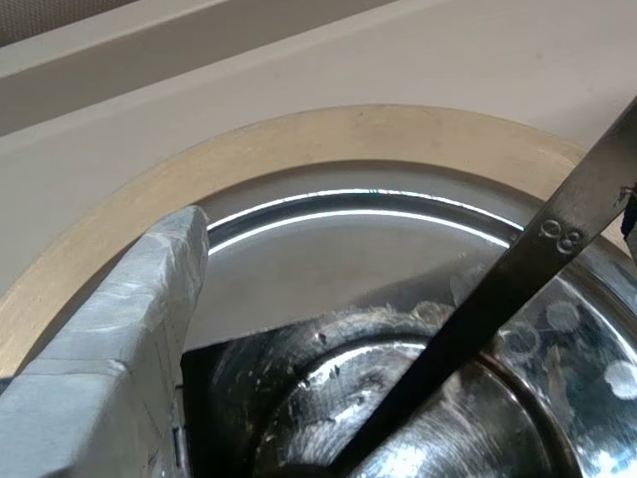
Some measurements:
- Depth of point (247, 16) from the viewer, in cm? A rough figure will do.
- 21 cm
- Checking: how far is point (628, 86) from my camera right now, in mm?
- 191 mm
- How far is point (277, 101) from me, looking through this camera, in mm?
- 218 mm
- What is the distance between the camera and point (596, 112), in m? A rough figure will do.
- 0.19 m
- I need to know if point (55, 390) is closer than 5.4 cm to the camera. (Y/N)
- N
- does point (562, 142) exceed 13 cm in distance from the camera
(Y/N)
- Y
